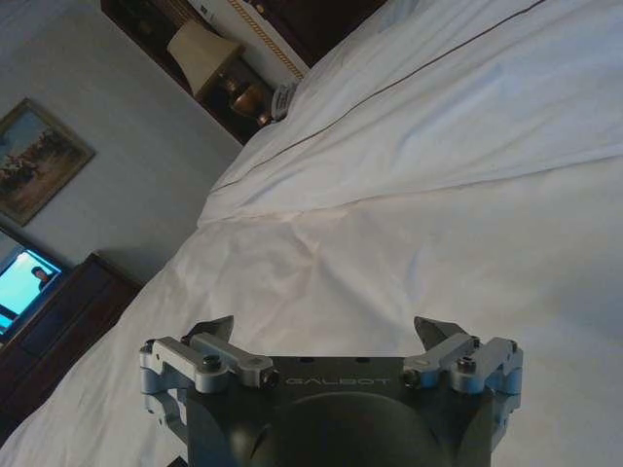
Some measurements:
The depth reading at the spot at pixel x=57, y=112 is 295 centimetres.
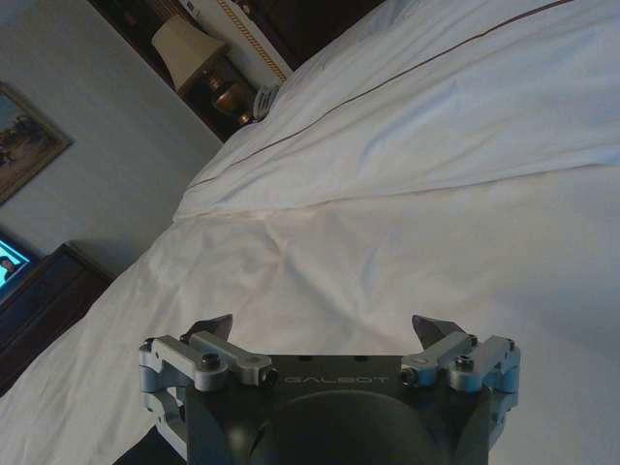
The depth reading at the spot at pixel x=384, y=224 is 42 centimetres.
